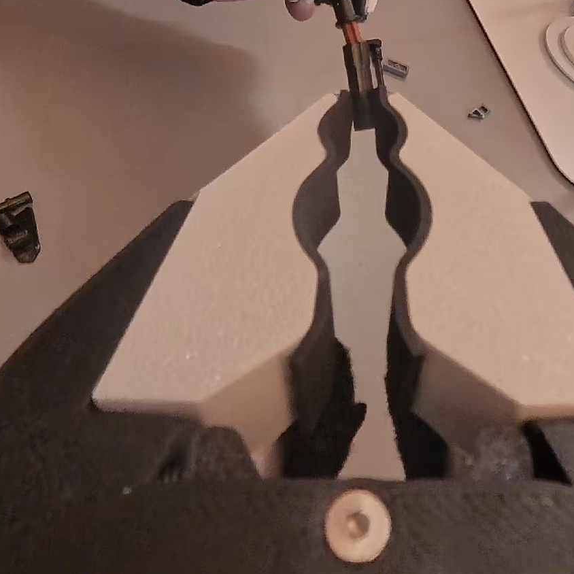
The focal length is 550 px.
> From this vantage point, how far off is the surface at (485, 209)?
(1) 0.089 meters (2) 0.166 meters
1
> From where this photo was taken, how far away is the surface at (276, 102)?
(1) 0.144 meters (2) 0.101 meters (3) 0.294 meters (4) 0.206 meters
3
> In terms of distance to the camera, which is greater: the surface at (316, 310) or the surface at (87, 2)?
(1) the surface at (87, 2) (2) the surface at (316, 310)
1
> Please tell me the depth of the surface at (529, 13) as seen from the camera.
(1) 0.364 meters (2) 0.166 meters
1
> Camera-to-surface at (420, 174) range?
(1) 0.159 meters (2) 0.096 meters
2
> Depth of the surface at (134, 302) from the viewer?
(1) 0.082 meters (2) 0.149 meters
1
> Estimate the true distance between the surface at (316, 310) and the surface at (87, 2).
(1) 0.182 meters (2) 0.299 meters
2
